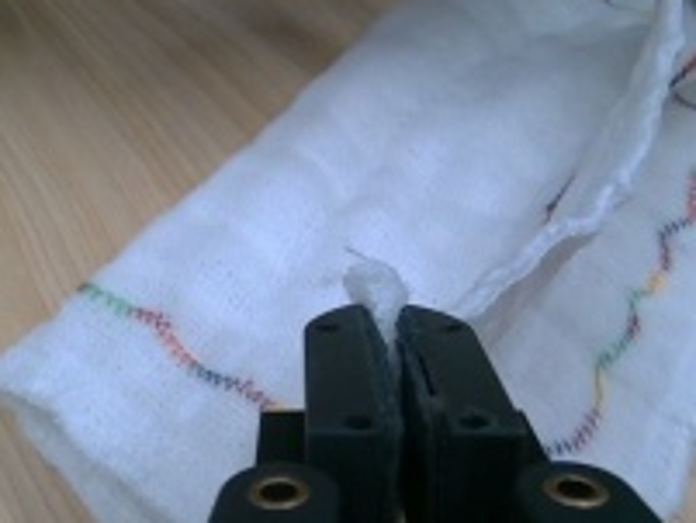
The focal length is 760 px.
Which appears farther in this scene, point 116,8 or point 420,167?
point 116,8

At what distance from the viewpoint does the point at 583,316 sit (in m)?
0.213

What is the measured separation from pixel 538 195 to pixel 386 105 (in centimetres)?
5.5

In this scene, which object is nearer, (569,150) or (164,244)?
(164,244)

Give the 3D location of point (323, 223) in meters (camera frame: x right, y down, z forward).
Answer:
(-0.007, -0.010, 0.213)

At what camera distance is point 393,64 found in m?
0.254

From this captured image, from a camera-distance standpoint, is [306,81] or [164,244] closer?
[164,244]

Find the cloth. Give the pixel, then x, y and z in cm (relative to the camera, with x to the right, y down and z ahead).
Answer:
[420,174], at (2.1, -2.5, 22.8)

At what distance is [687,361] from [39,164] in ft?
0.627

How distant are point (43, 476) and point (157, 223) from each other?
74mm

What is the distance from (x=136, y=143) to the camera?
22.6 centimetres

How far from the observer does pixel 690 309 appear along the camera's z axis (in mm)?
222

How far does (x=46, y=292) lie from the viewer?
19.1 centimetres

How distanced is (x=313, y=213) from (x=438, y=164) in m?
0.043

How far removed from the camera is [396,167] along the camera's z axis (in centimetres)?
22.9

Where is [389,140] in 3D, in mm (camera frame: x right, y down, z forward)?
(13, -37, 237)

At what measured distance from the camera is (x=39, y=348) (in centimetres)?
17.7

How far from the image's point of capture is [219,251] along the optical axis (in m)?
0.200
